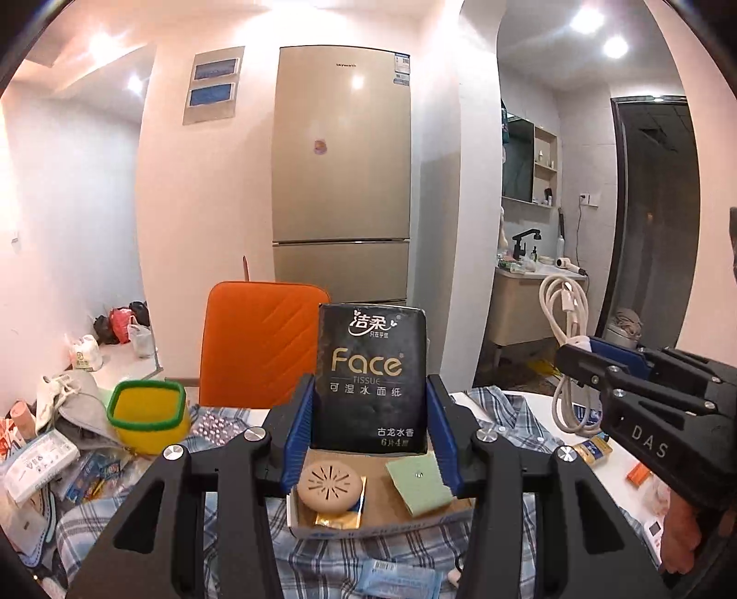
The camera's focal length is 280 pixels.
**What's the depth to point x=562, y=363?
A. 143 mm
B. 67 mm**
A

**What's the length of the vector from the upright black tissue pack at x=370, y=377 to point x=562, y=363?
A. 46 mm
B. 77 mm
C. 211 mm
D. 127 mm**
D

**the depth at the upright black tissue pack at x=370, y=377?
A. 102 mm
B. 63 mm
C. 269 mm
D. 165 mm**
A

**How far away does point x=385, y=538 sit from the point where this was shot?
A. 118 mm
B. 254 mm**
B

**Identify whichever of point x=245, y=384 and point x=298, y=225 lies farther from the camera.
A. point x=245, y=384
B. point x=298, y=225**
B

